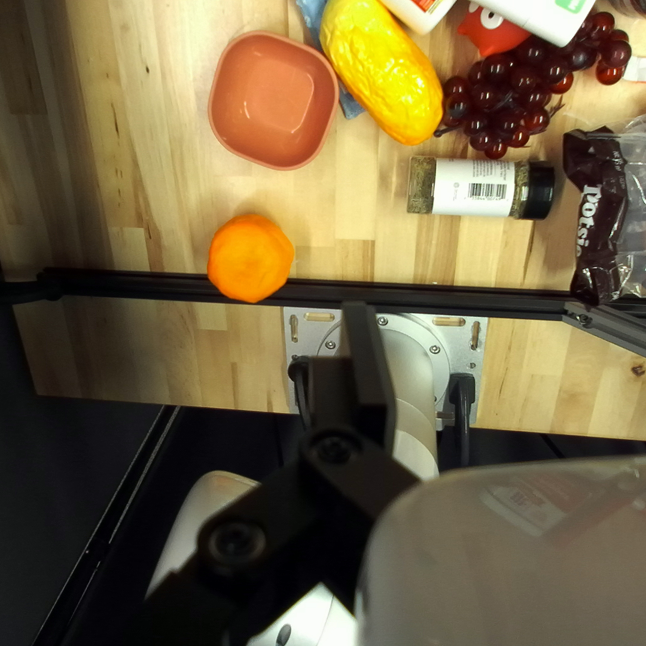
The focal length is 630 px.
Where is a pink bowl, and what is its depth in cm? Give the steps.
Location: (273, 100)
Endpoints: (251, 161), (291, 39)
Size in the image = sqrt((291 - 251)^2 + (161 - 39)^2) = 128 px
True size ≈ 9.5 cm
Depth = focal length * true size / size in the image = 630 * 9.5 / 128 = 46.8 cm
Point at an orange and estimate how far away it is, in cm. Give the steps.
Location: (252, 258)
Endpoints: (236, 299), (263, 216)
Size in the image = sqrt((263 - 236)^2 + (299 - 216)^2) = 87 px
True size ≈ 7.3 cm
Depth = focal length * true size / size in the image = 630 * 7.3 / 87 = 52.9 cm
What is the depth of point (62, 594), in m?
0.813
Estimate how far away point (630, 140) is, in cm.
44.2
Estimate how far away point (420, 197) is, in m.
0.481
